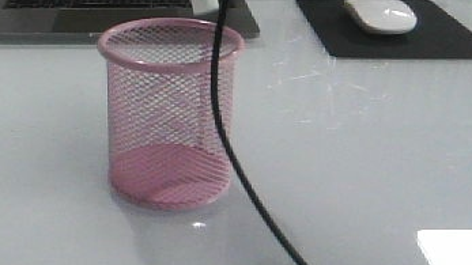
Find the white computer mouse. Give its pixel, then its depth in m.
(381, 15), 0.692 m
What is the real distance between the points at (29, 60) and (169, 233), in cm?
31.0
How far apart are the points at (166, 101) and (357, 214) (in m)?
0.139
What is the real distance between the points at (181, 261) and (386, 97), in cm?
28.5
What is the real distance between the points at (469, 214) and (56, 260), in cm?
25.1
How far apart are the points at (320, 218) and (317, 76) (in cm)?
22.4
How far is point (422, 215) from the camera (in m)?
0.409
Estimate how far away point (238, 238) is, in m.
0.388
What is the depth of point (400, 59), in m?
0.644
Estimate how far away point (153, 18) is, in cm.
44.8
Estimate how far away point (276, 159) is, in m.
0.471
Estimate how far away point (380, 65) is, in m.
0.631
